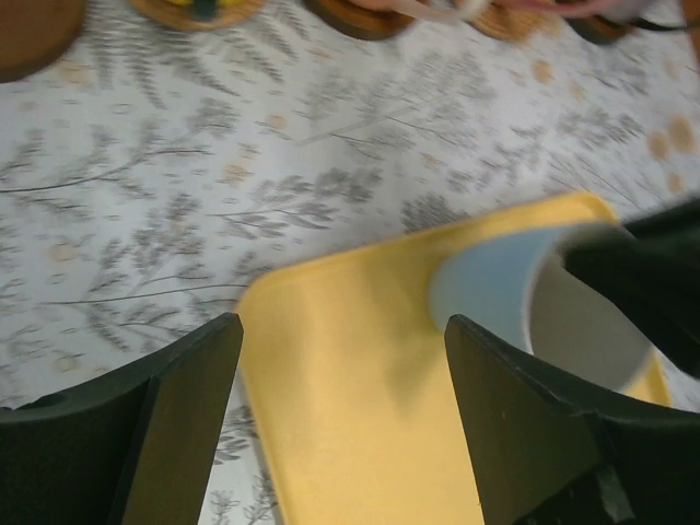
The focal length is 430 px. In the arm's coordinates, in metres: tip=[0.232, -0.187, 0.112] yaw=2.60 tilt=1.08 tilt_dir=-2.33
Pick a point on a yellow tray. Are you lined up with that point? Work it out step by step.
Yellow tray: pixel (343, 361)
Where the gripper would land, going straight down: (279, 327)
Error right in the picture: about 0.038 m
Error up in the picture: about -0.019 m
Picture right, in the arm's axes = (cos(yaw), sin(yaw)) = (cos(2.60), sin(2.60)) = (-0.857, 0.516)
Picture up, in the arm's axes = (-sin(yaw), cos(yaw)) = (-0.516, -0.857)
Move = error right * picture right + error up * picture up = 0.038 * (-0.857, 0.516) + (-0.019) * (-0.516, -0.857) = (-0.023, 0.036) m
Target = tip + move = (0.232, -0.187) + (-0.023, 0.036) = (0.209, -0.151) m
Length of the move = sqrt((-0.023)^2 + 0.036^2) = 0.043 m
Lined up (within 0.02 m)? 0.043 >= 0.02, so no
